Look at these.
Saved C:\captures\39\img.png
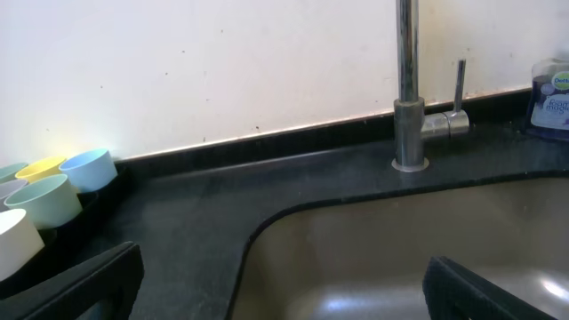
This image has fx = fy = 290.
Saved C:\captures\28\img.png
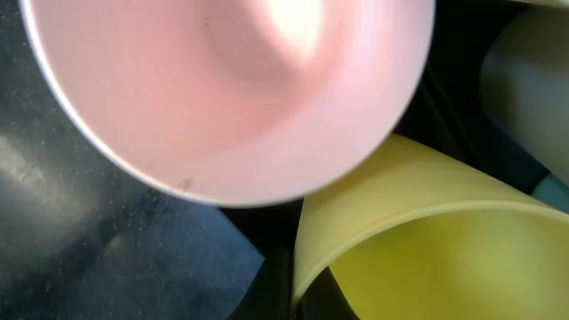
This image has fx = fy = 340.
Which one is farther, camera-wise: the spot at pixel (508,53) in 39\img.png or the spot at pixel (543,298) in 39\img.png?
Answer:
Between the spot at pixel (508,53) in 39\img.png and the spot at pixel (543,298) in 39\img.png, the more distant from the lens is the spot at pixel (508,53) in 39\img.png.
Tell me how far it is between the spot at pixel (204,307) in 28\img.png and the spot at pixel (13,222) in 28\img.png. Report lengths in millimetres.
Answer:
The 3D distance between the spot at pixel (204,307) in 28\img.png and the spot at pixel (13,222) in 28\img.png comes to 115 mm.
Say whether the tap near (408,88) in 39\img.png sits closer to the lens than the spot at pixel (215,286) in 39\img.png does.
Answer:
no
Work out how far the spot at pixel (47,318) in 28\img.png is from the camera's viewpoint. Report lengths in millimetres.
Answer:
Along the camera's viewing axis, the spot at pixel (47,318) in 28\img.png is 197 mm out.
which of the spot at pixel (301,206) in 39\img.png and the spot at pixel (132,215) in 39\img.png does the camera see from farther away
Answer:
Of the spot at pixel (301,206) in 39\img.png and the spot at pixel (132,215) in 39\img.png, the more distant from the viewpoint is the spot at pixel (132,215) in 39\img.png.
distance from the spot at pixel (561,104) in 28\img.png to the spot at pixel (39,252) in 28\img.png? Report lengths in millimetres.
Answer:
The actual distance between the spot at pixel (561,104) in 28\img.png and the spot at pixel (39,252) in 28\img.png is close to 241 mm.
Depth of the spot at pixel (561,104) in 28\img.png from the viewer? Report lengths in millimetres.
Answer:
The spot at pixel (561,104) in 28\img.png sits 96 mm from the camera.
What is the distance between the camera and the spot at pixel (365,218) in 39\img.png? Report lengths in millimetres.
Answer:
The distance between the lens and the spot at pixel (365,218) in 39\img.png is 385 mm.
